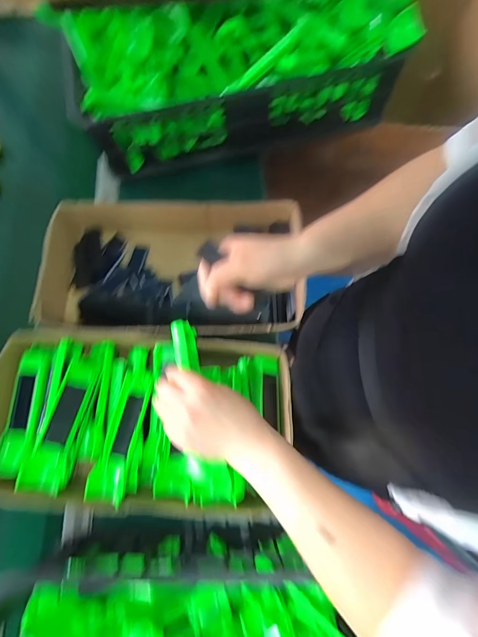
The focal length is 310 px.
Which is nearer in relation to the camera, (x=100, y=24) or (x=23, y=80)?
(x=100, y=24)

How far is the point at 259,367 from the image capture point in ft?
1.58

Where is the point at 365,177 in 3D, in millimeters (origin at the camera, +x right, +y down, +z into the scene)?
(302, -336, 736)

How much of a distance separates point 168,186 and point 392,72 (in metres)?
0.47

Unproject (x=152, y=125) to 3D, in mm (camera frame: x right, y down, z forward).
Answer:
(-153, -339, 543)

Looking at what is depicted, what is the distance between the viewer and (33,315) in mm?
479

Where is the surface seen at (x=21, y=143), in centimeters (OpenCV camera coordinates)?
(-75.1, -60.2, 106.7)

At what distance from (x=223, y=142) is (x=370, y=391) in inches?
21.63

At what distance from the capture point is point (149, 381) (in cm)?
44.2

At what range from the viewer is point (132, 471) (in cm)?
41.2

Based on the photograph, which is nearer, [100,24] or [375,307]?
[375,307]

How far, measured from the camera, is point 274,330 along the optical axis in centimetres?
47.1

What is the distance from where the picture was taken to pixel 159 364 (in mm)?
450

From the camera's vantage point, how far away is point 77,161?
45.63 inches

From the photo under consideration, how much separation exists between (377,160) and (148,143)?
0.51 metres

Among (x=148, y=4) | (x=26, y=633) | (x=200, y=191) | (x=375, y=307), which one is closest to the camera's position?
(x=375, y=307)

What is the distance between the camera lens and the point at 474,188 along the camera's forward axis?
8.08 inches

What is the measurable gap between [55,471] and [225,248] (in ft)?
1.22

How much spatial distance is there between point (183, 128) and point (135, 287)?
0.30m

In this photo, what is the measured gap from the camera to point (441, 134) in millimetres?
663

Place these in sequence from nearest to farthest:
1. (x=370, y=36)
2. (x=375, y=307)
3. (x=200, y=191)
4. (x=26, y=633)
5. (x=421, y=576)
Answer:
(x=421, y=576) < (x=375, y=307) < (x=26, y=633) < (x=370, y=36) < (x=200, y=191)

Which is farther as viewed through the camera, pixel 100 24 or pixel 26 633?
pixel 100 24

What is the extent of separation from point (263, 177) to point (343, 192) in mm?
210
